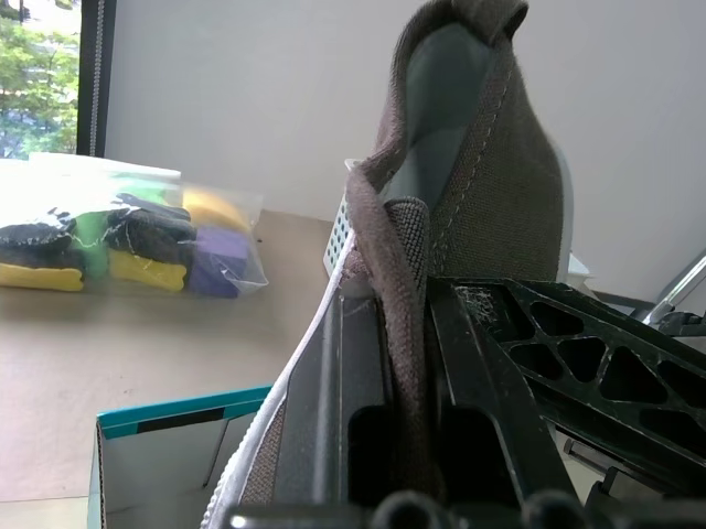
Question: Say the depth of the spot at x=55, y=453. (Unit: meters)
Answer: 0.269

Question: Looking at this photo, is the spot at x=502, y=133 or the spot at x=92, y=446 farther from where the picture was taken?
Answer: spot at x=92, y=446

Question: From the viewpoint of this shot, is the spot at x=376, y=280 under 0.03 m away?
Answer: no

